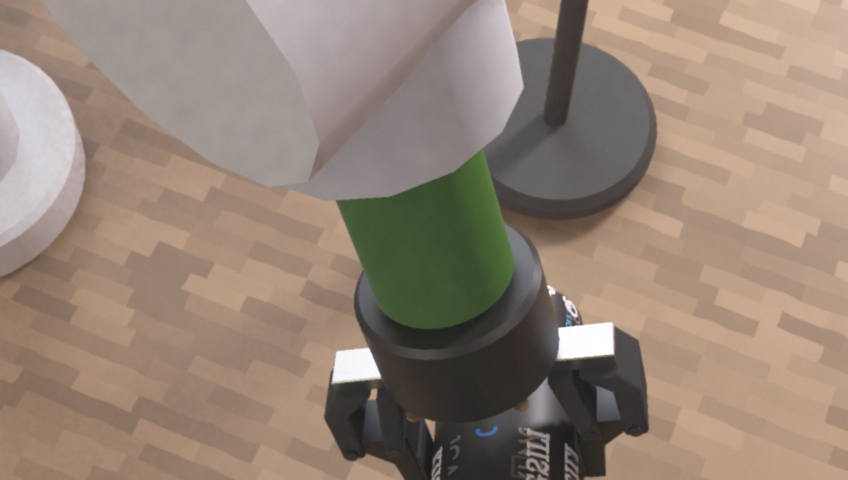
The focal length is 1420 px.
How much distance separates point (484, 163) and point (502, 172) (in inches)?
13.66

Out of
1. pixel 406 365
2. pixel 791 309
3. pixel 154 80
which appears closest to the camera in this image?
pixel 154 80

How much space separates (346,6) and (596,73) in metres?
0.498

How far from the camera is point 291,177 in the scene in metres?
0.325

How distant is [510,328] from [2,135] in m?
0.374

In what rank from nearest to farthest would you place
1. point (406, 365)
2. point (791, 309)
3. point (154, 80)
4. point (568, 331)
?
1. point (154, 80)
2. point (406, 365)
3. point (568, 331)
4. point (791, 309)

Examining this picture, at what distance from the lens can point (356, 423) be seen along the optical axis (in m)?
0.477

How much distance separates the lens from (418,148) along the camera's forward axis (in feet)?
1.140

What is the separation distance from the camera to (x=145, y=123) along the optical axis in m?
0.773

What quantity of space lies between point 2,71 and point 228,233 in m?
0.146

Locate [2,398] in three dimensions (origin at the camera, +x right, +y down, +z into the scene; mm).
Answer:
(-207, 78, 699)

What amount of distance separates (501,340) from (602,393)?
7.1 centimetres

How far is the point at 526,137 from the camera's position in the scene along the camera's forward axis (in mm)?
752

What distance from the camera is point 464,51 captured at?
340 millimetres

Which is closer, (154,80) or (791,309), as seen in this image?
(154,80)

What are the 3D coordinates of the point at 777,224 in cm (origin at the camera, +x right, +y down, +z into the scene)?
(18.7, -0.8, 75.1)

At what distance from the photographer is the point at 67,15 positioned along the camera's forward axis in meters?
0.345

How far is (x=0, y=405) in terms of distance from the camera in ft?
2.288

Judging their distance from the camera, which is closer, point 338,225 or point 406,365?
point 406,365

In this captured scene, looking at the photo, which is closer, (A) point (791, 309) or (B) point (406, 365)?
(B) point (406, 365)

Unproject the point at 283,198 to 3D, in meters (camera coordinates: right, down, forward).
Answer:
(-0.074, -0.022, 0.753)

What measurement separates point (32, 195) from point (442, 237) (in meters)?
0.379

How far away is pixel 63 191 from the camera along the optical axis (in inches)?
28.40
